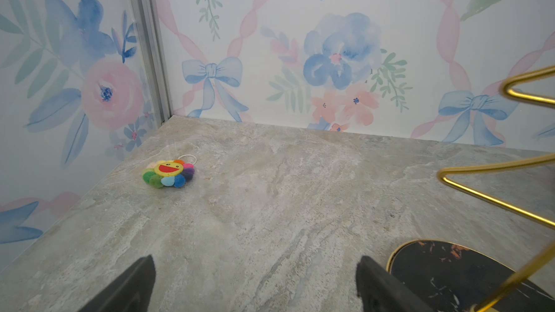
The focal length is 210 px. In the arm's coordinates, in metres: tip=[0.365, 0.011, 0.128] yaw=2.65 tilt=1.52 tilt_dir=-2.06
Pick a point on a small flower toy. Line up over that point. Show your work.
Small flower toy: pixel (164, 172)
Spot straight below the gripper: below the image
Error right in the image ≈ -0.123 m
Error up in the image ≈ 0.189 m
Image right, in the arm's axes = (cos(yaw), sin(yaw)) = (cos(2.65), sin(2.65)) = (-0.882, 0.472)
Image up, in the arm's axes = (-sin(yaw), cos(yaw)) = (-0.472, -0.882)
Move = error right * image right + error up * image up = -0.123 * (-0.882, 0.472) + 0.189 * (-0.472, -0.882) = (0.019, -0.225) m
Goal = tip + move = (0.365, 0.011) + (0.019, -0.225) = (0.384, -0.214) m
Distance to move = sqrt(0.019^2 + (-0.225)^2) = 0.226 m
Lined up before the move (within 0.02 m)? 0.226 >= 0.02, so no
